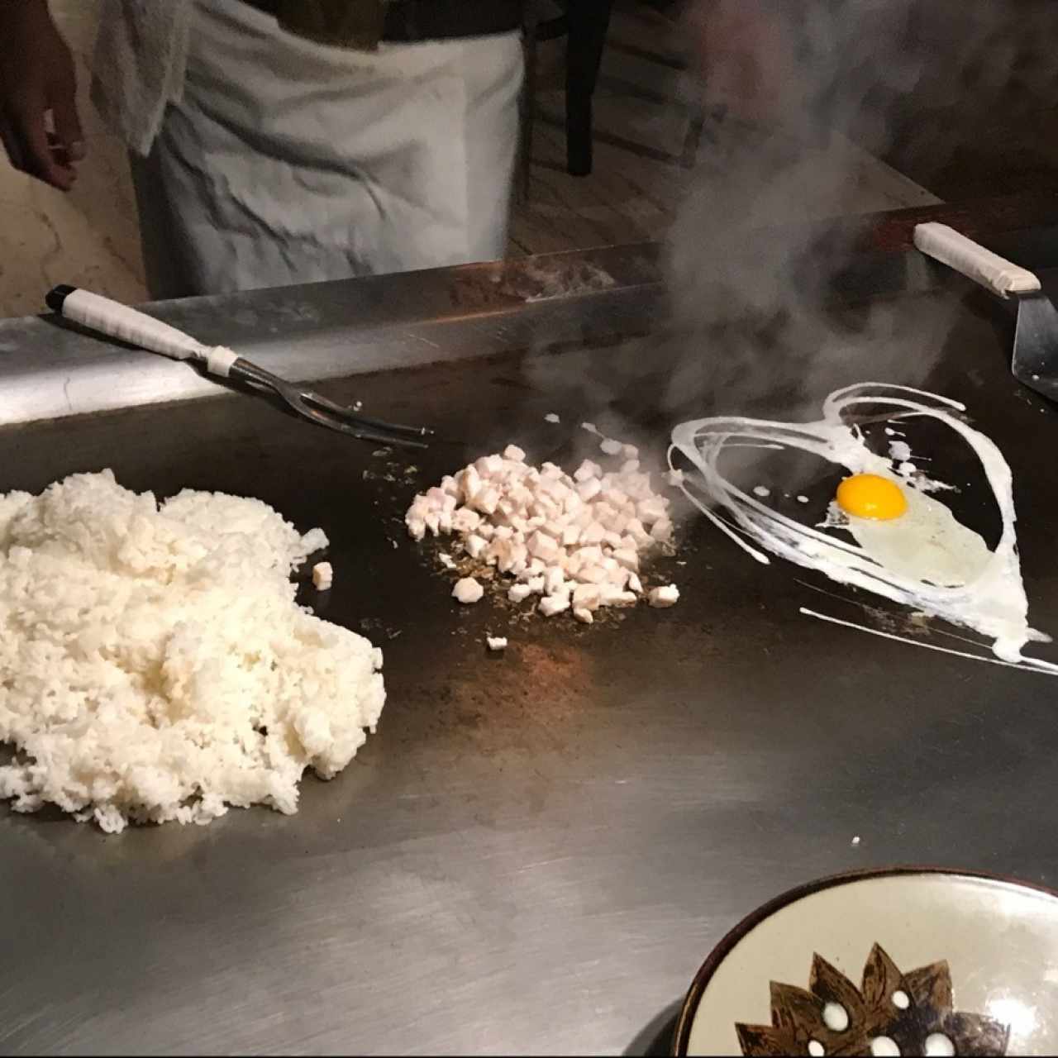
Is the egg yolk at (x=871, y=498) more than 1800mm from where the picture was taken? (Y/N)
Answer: N
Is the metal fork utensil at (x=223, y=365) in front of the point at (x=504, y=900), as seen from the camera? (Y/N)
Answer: N
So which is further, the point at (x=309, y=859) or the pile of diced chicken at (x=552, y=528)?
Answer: The pile of diced chicken at (x=552, y=528)
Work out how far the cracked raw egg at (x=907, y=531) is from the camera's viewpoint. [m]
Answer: Around 1.053m
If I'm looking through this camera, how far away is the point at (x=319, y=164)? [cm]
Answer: Around 120.1cm
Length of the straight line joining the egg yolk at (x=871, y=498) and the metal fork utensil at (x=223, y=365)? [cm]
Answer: Around 40.6cm
